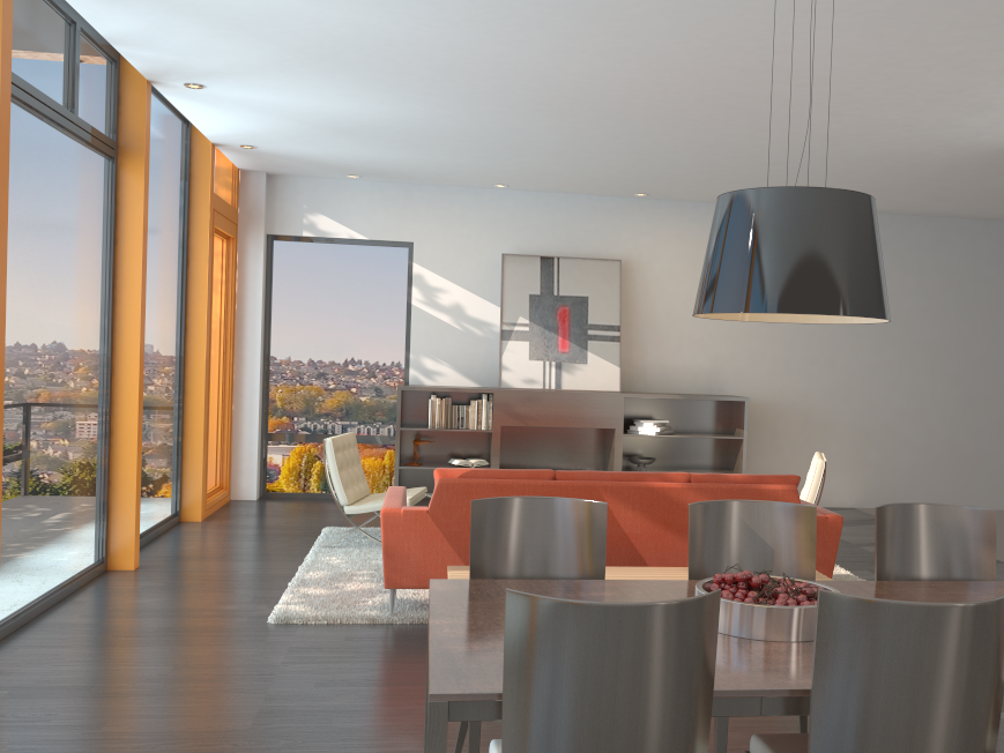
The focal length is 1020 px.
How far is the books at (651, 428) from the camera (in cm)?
1009.7
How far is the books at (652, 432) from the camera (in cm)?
1009.8
